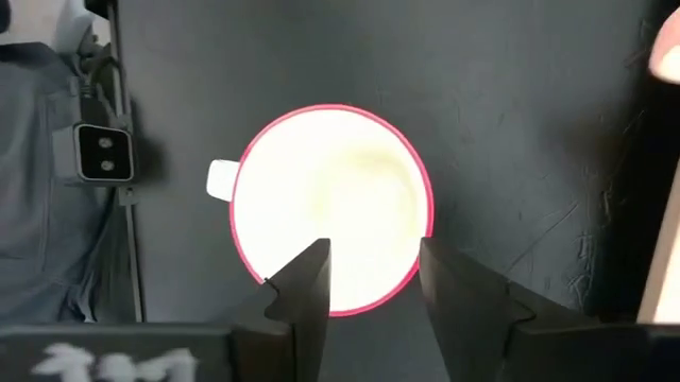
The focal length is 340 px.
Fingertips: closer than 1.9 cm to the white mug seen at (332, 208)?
No.

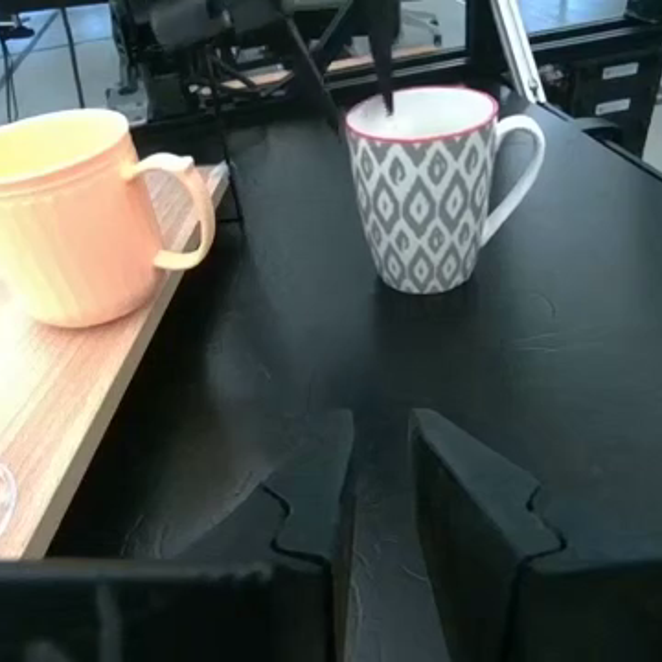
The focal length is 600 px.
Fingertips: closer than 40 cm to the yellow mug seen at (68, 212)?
Yes.

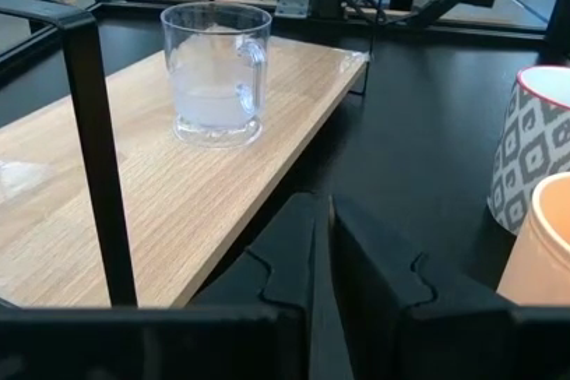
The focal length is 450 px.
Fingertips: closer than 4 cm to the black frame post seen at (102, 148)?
No.

